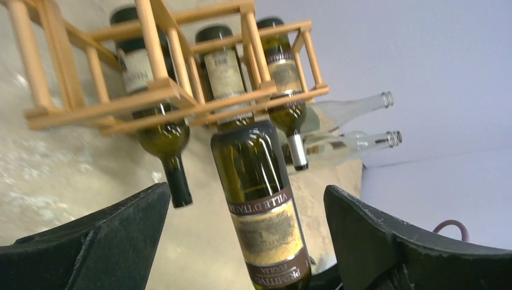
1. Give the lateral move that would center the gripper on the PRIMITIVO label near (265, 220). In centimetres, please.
1.4 centimetres to the right
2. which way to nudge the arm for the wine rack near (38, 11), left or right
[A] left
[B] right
[A]
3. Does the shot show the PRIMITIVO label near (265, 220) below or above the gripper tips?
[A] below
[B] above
[A]
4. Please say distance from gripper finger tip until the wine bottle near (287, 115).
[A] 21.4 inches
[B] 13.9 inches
[B]
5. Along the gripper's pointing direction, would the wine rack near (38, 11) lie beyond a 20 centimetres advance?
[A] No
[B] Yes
[A]
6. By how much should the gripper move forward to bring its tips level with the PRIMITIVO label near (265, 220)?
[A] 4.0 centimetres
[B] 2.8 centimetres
[A]
